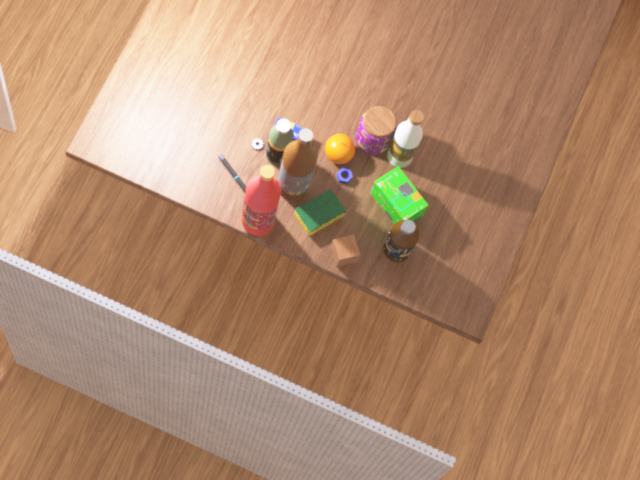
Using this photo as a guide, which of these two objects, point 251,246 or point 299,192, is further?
point 251,246

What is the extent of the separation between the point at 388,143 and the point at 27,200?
3.886 feet

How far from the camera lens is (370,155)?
323.9cm

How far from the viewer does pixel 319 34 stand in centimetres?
332.9

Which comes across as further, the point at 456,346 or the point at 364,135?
the point at 456,346

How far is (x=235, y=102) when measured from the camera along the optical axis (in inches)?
127.77

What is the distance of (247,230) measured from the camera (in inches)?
123.46

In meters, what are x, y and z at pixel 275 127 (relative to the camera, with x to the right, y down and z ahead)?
(-0.100, -0.253, 3.079)

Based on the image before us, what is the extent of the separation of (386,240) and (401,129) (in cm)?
25.5

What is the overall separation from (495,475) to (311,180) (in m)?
1.112

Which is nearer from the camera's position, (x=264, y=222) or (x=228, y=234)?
(x=264, y=222)

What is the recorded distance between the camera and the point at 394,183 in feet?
10.308

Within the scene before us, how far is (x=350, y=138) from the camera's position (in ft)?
10.478

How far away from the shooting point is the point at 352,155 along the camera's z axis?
125.53 inches

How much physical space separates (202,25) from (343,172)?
1.648ft

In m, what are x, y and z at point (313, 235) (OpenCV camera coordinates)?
(-0.015, -0.010, 3.158)

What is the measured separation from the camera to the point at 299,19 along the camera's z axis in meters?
3.336

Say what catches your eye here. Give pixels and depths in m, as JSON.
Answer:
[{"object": "bottle", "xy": [279, 141], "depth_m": 3.082}, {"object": "box", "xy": [398, 197], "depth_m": 3.132}]
